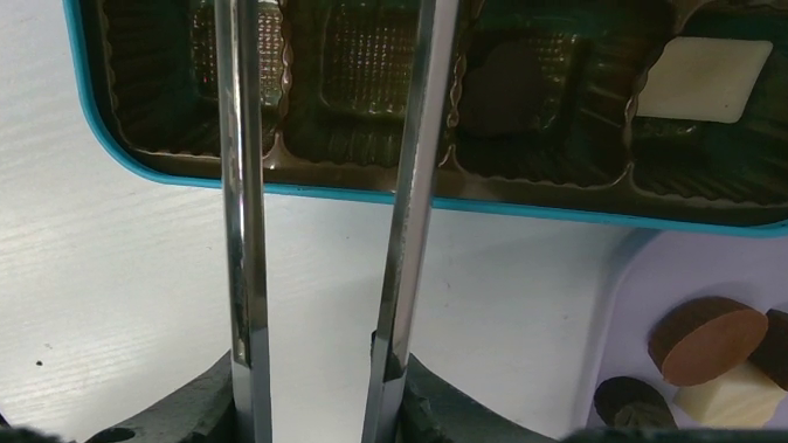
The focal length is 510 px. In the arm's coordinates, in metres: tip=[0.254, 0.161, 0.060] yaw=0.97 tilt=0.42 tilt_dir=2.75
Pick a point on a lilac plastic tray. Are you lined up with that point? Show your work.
Lilac plastic tray: pixel (675, 265)
Spot straight below the gripper: (332, 262)
Error right in the image ~ 0.123 m
Error up in the image ~ 0.007 m
Image right, in the arm's axes = (cos(yaw), sin(yaw)) = (cos(0.97), sin(0.97)) = (0.565, 0.825)
Image up, in the arm's axes = (-sin(yaw), cos(yaw)) = (-0.825, 0.565)
Move = error right * image right + error up * image up = 0.123 * (0.565, 0.825) + 0.007 * (-0.825, 0.565) = (0.064, 0.105) m
Goal = tip + move = (0.254, 0.161) + (0.064, 0.105) = (0.318, 0.266) m
Length of the move = sqrt(0.064**2 + 0.105**2) = 0.123 m
Lined up (within 0.02 m)? 0.123 >= 0.02, so no
